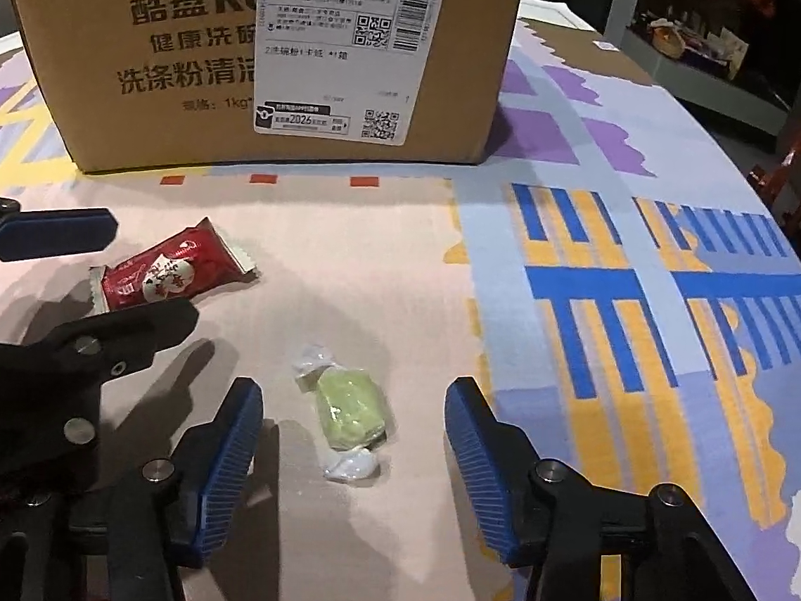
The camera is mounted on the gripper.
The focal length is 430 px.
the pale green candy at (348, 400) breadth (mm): 21
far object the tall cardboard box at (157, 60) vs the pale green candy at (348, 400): tall cardboard box
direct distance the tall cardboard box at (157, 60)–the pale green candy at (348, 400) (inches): 6.5
